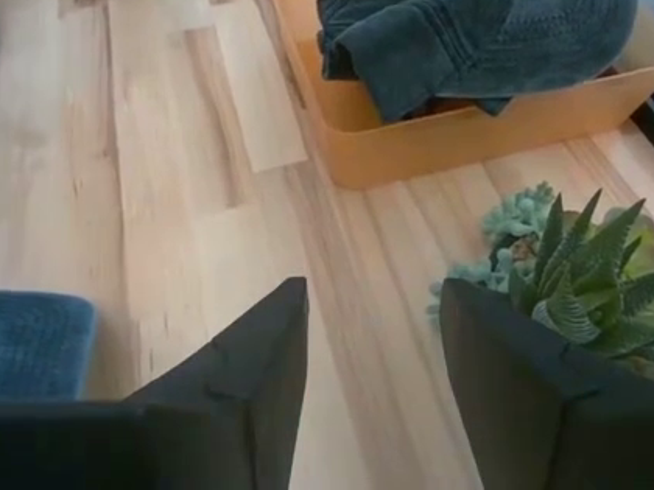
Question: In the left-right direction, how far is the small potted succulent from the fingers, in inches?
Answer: 3.4 in to the right.

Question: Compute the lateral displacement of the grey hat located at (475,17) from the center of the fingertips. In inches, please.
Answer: 2.6 in to the right.

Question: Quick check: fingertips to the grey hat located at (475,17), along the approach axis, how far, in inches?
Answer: 7.5 in.

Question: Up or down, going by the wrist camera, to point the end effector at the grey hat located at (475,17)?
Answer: Up.

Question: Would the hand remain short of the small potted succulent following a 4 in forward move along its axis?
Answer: No.

